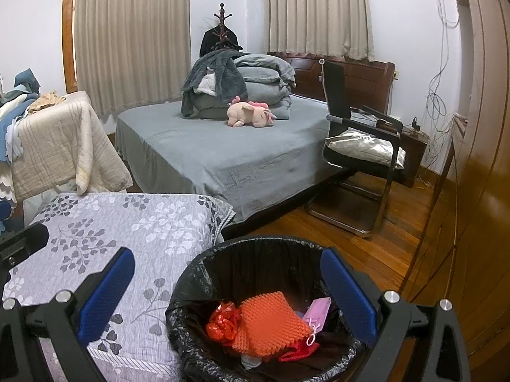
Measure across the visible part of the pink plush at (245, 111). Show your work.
Physical size ≈ 28.0 cm
Edge pixels: (227, 111), (271, 112)
Size in pixels = √((271 − 227)² + (112 − 111)²) = 44 px
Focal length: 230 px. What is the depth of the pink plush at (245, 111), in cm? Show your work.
Depth = focal length × physical size ÷ size in pixels = 230 × 28.0 ÷ 44 = 146.4 cm
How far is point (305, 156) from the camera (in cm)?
122.3
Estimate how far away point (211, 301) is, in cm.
36.3
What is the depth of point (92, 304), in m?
0.068
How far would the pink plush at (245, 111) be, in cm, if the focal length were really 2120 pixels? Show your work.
Depth = focal length × physical size ÷ size in pixels = 2120 × 28.0 ÷ 44 = 1349.1 cm
